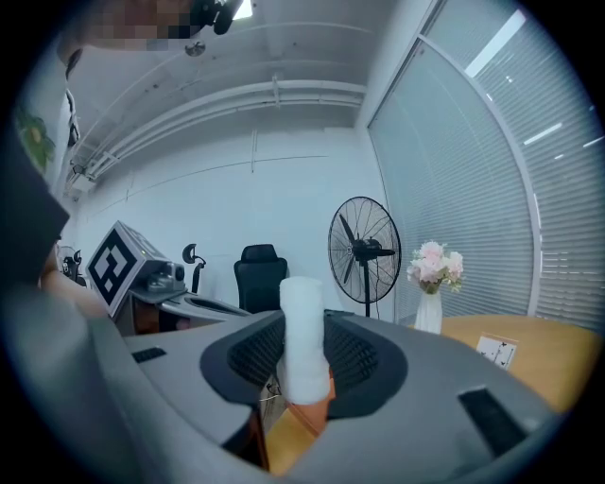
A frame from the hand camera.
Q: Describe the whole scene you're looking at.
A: You are in a bright room with white walls, pipes near the ceiling and glass panels with blinds on the right. A white cylinder stands between your gripper's dark ribbed fingers, and a wooden table with a white vase of pale pink flowers is to the right. A black fan and a black office chair are in the background, with a black-and-white marker cube on the left and part of a person at the upper left.
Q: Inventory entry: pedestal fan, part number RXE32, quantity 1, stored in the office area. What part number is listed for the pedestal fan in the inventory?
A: The part number listed is RXE32.
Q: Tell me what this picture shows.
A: A fisheye view from a gripper shows a white cylindrical object between its dark jaws, with a fan, an office chair and a vase of flowers beyond.
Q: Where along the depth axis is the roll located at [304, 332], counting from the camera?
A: 3.7in
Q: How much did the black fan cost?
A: Can't tell from the photo.
